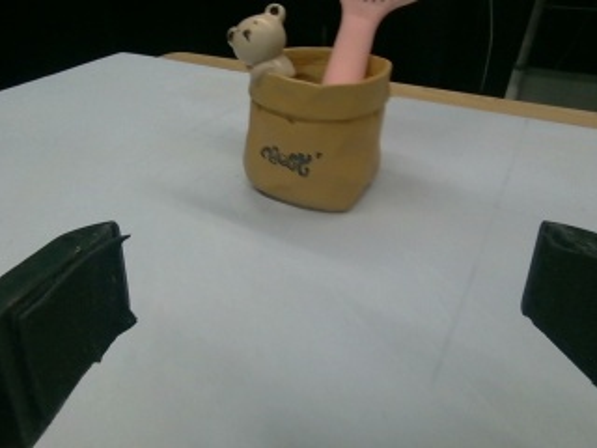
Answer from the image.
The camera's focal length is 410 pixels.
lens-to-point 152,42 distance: 140.5 cm
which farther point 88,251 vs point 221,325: point 221,325
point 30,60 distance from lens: 107.5 cm
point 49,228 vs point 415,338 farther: point 49,228
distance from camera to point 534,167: 28.0 cm
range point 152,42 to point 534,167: 144.3 cm
